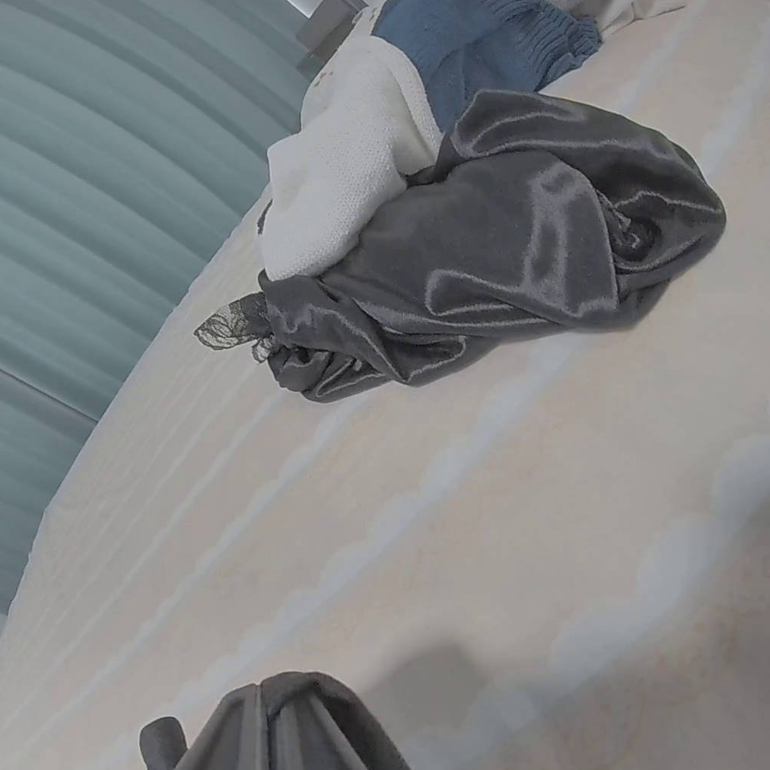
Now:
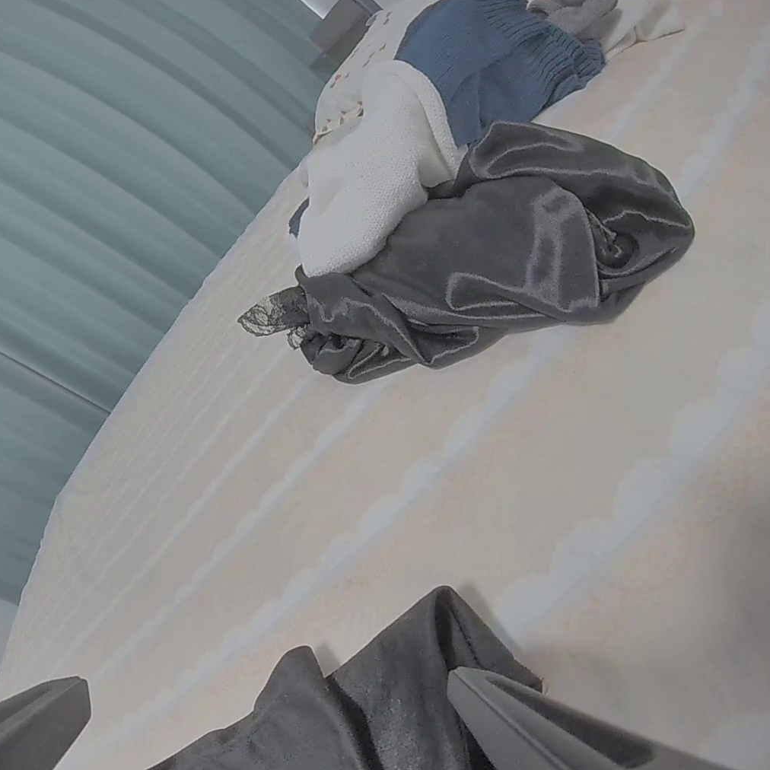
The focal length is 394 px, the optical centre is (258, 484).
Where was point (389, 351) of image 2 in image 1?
[361, 365]
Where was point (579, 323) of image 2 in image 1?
[591, 331]
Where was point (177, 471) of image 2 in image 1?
[148, 492]
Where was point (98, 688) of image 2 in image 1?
[67, 722]
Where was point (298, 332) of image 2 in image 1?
[264, 344]
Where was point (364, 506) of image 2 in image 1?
[329, 553]
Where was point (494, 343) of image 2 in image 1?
[485, 356]
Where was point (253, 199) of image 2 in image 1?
[240, 203]
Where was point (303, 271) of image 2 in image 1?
[266, 275]
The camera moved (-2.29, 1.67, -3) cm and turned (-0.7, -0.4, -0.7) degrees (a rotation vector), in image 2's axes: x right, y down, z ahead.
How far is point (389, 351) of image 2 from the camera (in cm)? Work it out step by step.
Same point in image 1: (361, 365)
Lens distortion: too large to triangulate
Estimated depth: about 22.4 cm
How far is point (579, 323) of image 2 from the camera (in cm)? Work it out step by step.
Same point in image 1: (591, 331)
Lens distortion: too large to triangulate
Estimated depth: about 13.5 cm
